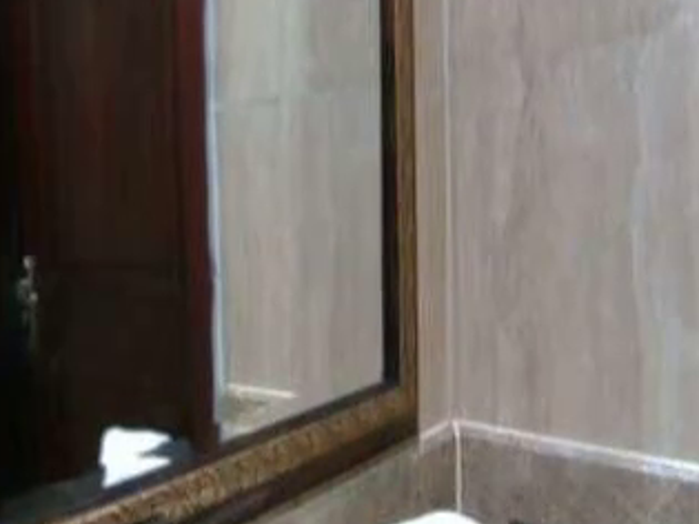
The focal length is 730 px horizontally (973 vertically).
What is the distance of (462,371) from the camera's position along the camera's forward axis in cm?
75.8

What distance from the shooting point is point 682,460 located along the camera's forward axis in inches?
25.08

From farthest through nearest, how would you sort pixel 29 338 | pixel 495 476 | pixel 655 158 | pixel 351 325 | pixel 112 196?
pixel 29 338 > pixel 112 196 > pixel 351 325 > pixel 495 476 > pixel 655 158

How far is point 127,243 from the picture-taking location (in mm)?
1169

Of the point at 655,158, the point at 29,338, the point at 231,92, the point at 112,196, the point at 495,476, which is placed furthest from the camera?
the point at 29,338

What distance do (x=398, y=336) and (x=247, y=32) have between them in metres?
0.418

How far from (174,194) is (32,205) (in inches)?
17.13

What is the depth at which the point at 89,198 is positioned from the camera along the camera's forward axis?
1.232 meters

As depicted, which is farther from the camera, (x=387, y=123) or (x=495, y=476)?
(x=495, y=476)

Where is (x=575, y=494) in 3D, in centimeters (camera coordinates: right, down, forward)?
(21.0, 16.3, 68.1)

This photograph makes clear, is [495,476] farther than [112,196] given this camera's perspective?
No

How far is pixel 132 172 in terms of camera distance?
1154 mm

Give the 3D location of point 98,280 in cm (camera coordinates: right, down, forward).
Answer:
(-43.6, 2.4, 122.2)

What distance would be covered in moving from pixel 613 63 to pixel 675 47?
51 mm

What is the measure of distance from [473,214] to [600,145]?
0.434 feet

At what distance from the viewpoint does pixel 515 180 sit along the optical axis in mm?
718

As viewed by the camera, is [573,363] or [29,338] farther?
[29,338]

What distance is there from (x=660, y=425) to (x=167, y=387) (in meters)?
0.720

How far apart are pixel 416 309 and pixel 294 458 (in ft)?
0.590

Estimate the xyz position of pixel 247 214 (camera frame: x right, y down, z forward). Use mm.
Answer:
(-133, -46, 923)

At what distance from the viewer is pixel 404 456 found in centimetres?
67.2

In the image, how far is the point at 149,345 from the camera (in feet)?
3.746

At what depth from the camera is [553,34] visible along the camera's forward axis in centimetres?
69.3
